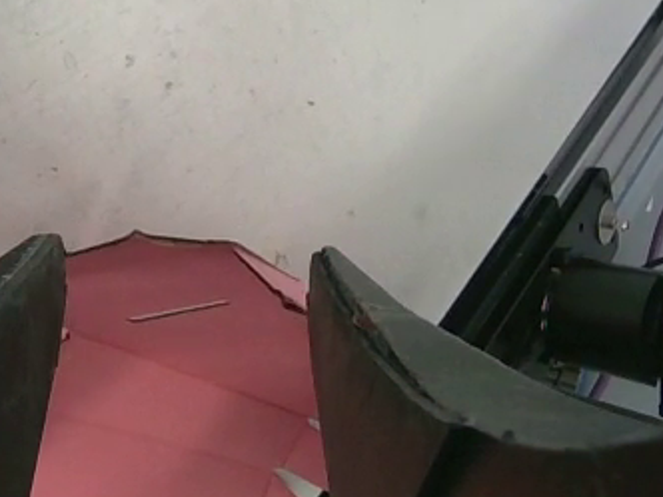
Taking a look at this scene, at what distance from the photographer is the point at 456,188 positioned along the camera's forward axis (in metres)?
0.40

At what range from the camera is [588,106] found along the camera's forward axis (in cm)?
51.0

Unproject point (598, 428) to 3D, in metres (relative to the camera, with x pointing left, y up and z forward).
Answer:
(-0.021, -0.014, 0.070)

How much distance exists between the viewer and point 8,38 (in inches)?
7.78

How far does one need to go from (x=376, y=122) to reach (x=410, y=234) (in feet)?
0.20

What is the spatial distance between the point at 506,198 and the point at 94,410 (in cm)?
28.4

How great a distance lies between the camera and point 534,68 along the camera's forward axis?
445mm

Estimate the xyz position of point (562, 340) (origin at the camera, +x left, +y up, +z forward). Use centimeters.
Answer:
(-12.5, -4.9, 46.5)

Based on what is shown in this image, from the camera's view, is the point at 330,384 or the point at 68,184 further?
the point at 68,184

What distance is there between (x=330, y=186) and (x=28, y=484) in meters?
0.21

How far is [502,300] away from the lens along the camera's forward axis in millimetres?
443

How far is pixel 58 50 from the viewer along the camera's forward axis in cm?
21.1

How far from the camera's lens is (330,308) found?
12.4 centimetres

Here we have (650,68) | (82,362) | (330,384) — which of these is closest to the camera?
(330,384)

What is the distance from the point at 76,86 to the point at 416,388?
16.7cm

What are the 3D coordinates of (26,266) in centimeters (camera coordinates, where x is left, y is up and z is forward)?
(4.8, -0.3, 11.9)

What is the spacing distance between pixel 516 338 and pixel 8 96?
1.059 ft

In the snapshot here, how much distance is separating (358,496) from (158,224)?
164 millimetres

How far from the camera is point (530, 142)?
1.488 ft

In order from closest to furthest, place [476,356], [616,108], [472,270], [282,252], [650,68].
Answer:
[476,356], [282,252], [472,270], [616,108], [650,68]

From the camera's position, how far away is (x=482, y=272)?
0.43 meters

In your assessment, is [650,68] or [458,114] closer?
[458,114]

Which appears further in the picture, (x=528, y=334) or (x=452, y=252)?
(x=528, y=334)
